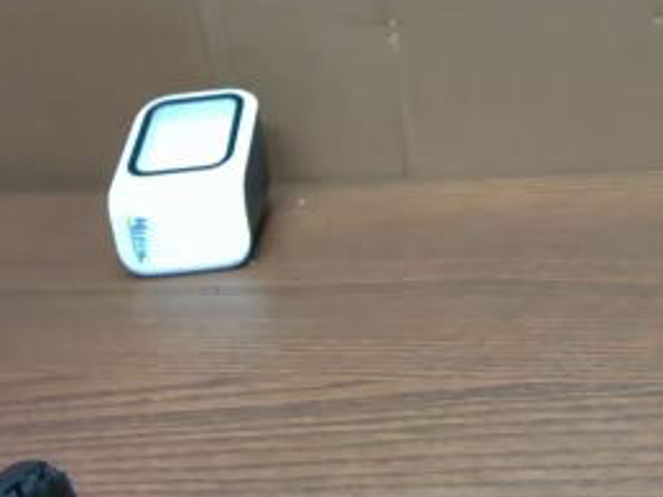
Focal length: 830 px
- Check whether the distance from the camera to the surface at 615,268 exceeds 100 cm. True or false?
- False
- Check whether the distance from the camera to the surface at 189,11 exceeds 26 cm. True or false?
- True
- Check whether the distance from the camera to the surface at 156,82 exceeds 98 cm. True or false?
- False
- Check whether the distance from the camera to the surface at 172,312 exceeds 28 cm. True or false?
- True
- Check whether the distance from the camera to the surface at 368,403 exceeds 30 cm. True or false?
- True
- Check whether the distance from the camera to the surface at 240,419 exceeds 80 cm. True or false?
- False
